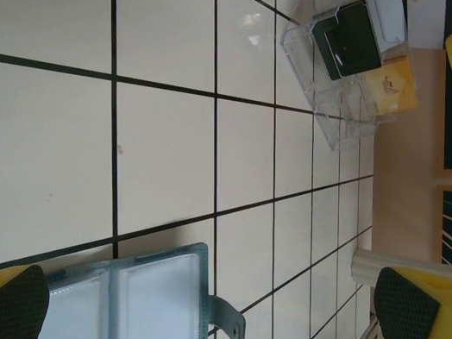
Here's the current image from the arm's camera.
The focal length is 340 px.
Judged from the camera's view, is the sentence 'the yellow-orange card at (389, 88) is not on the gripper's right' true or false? false
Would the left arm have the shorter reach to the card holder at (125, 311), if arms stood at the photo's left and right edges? yes
